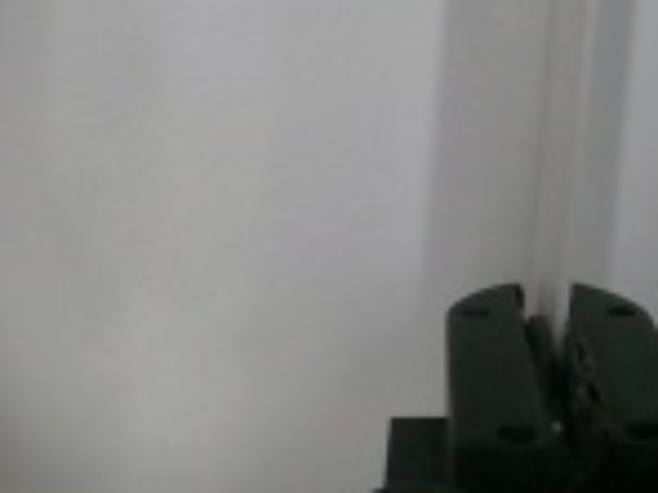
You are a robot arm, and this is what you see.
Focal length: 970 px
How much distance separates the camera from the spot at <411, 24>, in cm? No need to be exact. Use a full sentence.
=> The spot at <411, 24> has a depth from the camera of 13 cm.
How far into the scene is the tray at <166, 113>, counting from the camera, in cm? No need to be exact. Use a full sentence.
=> Along the camera's viewing axis, the tray at <166, 113> is 14 cm out.
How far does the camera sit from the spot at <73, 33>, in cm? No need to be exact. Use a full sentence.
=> The z-distance from the camera to the spot at <73, 33> is 14 cm.
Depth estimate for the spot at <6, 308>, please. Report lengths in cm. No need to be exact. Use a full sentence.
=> In this image, the depth of the spot at <6, 308> is roughly 14 cm.
